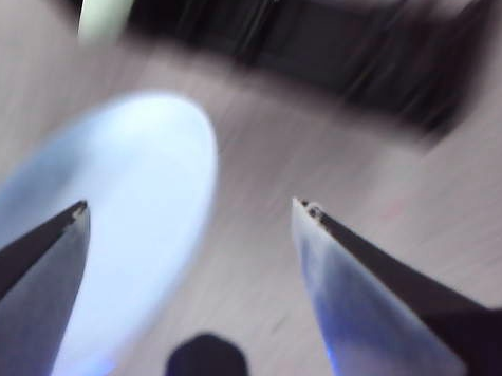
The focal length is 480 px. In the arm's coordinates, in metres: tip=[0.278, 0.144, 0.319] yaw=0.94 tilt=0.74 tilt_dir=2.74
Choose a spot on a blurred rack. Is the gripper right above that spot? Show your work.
Blurred rack: at (319, 38)
Going straight down, the gripper lands at: (269, 269)
Offset right in the picture ~ 0.059 m
Offset up in the picture ~ 0.215 m
Picture right, in the arm's axes = (cos(yaw), sin(yaw)) = (cos(0.94), sin(0.94)) = (0.590, 0.808)
Picture up, in the arm's axes = (-sin(yaw), cos(yaw)) = (-0.808, 0.590)
Move = offset right * picture right + offset up * picture up = 0.059 * (0.590, 0.808) + 0.215 * (-0.808, 0.590) = (-0.139, 0.175) m
Target = tip + move = (0.278, 0.144) + (-0.139, 0.175) = (0.139, 0.319) m
Length of the move = sqrt((-0.139)**2 + 0.175**2) = 0.223 m
Lined up (within 0.02 m)? 0.223 >= 0.02, so no
